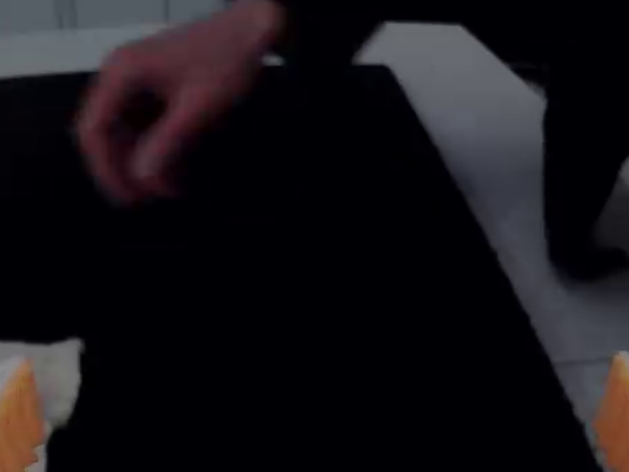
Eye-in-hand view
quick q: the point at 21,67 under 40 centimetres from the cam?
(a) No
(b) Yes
a

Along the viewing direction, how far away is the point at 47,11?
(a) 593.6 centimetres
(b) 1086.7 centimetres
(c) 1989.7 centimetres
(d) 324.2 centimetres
d

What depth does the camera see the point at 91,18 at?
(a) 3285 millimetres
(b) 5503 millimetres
a

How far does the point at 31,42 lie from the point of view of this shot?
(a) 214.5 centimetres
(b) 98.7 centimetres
b

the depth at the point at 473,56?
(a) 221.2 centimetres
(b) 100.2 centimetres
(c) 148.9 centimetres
b

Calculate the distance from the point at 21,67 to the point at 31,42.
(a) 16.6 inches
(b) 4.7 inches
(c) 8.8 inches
b

